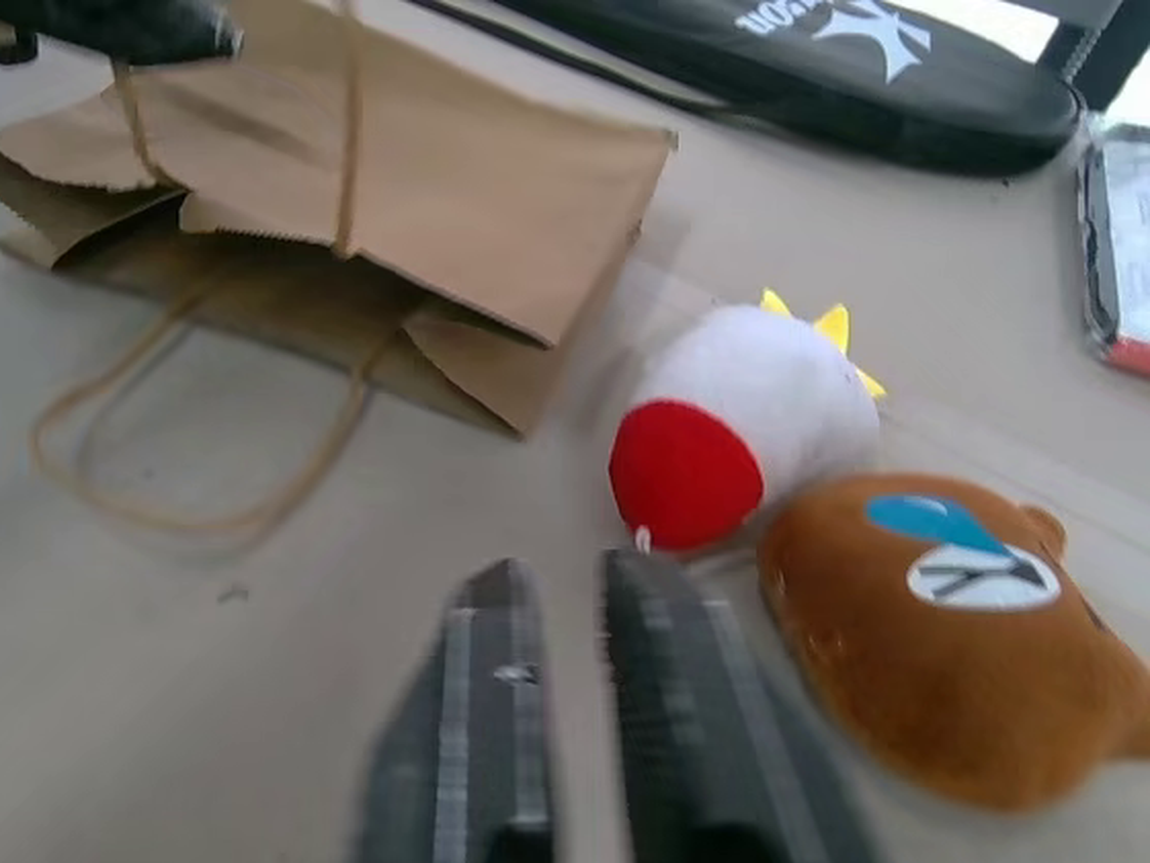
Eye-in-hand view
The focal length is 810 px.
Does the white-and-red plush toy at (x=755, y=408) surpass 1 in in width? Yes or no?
Yes.

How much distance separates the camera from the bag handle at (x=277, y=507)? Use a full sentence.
Seen from the camera, the bag handle at (x=277, y=507) lies at a depth of 9.6 in.

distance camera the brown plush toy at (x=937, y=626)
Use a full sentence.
From where the picture was taken, the brown plush toy at (x=937, y=626) is about 7.6 in away.

